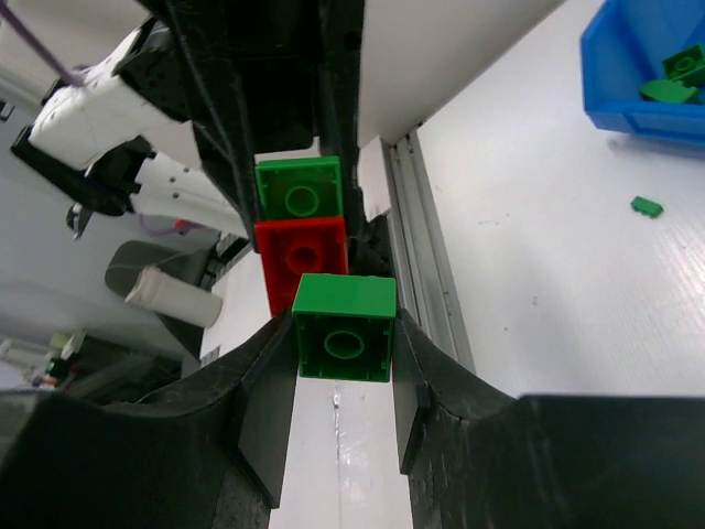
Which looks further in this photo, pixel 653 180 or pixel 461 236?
pixel 461 236

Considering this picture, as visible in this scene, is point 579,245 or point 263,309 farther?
point 263,309

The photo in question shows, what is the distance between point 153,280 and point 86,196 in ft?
1.564

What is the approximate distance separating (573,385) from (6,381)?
306.9 centimetres

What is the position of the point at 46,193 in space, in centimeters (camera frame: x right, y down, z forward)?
(-167.4, -36.1, 226.8)

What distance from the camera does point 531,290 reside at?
440 millimetres

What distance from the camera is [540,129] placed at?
1.714 feet

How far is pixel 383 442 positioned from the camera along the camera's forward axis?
0.492m

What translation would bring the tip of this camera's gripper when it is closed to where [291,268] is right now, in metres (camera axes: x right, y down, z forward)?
(-0.021, -0.016, 0.013)

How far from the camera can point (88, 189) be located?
458mm

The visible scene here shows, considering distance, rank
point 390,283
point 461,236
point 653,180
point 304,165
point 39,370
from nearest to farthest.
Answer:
point 390,283, point 304,165, point 653,180, point 461,236, point 39,370

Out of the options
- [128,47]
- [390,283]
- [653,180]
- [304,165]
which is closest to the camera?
[390,283]

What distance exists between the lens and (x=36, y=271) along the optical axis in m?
2.377

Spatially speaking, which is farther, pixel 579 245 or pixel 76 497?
pixel 579 245

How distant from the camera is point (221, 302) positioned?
3.336ft

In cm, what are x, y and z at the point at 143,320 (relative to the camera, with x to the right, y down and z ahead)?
(-141.4, 38.0, 278.1)

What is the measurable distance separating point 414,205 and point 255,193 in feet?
1.635

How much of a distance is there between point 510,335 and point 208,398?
40.8 centimetres

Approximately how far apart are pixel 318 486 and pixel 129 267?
234.7cm

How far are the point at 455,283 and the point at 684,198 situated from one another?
239 millimetres

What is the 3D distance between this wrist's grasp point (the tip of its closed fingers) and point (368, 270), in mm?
445

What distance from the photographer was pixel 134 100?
0.339 m

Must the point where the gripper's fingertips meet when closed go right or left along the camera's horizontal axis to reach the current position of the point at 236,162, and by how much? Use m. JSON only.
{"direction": "left", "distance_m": 0.044}

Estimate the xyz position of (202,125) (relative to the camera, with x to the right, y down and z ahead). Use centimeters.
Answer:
(-7.4, -6.3, 19.9)

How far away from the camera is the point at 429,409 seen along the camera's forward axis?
0.065 meters

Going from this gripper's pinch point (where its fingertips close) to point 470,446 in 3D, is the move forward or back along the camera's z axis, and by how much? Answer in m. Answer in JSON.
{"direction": "back", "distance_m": 0.101}

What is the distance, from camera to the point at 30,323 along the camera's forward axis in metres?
2.495
